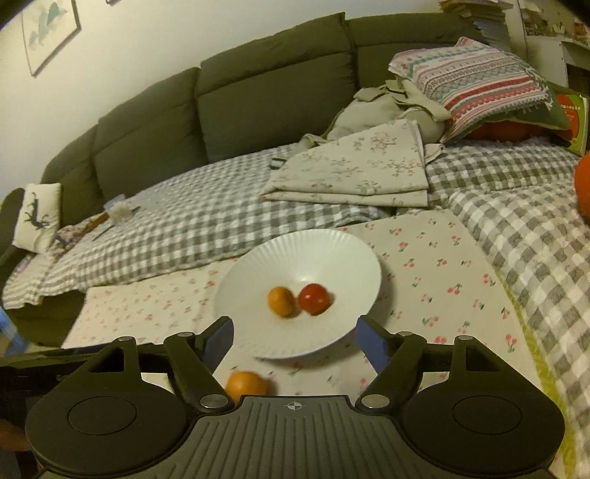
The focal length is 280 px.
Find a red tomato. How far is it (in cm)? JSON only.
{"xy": [313, 298], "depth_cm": 31.8}
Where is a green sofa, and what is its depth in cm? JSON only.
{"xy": [258, 95], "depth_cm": 81.5}
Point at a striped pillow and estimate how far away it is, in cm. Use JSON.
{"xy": [476, 77], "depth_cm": 39.9}
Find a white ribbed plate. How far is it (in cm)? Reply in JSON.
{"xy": [354, 253], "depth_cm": 35.2}
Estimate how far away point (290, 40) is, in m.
0.74
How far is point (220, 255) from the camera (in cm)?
48.1
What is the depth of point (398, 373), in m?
0.07
